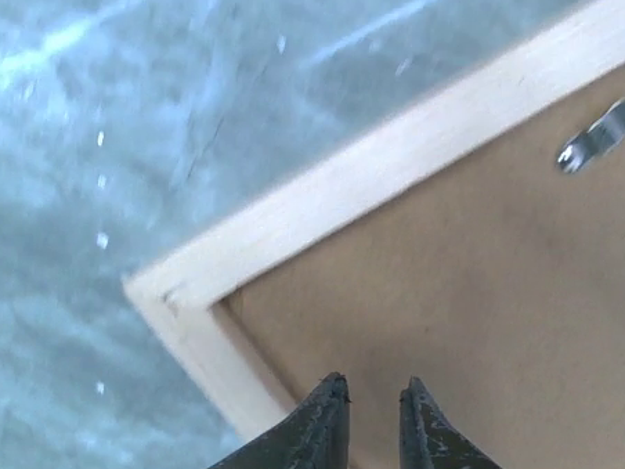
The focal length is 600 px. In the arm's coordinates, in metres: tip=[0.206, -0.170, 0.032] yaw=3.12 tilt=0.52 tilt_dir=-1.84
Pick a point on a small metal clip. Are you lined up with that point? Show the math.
Small metal clip: pixel (598, 140)
Going straight down, the gripper lands at: (368, 357)
Offset right in the picture ≈ 0.057 m
Offset up in the picture ≈ 0.058 m
Picture right, in the arm's axes = (cos(yaw), sin(yaw)) = (cos(3.12), sin(3.12)) = (-1.000, 0.022)
Picture up, in the arm's axes = (-sin(yaw), cos(yaw)) = (-0.022, -1.000)
Move = offset right × picture right + offset up × picture up = 0.057 × (-1.000, 0.022) + 0.058 × (-0.022, -1.000) = (-0.058, -0.057) m
Target = tip + move = (0.206, -0.170) + (-0.058, -0.057) = (0.148, -0.227) m
Length of the move = √((-0.058)² + (-0.057)²) = 0.081 m
Lined up (within 0.02 m)? 0.081 ≥ 0.02, so no
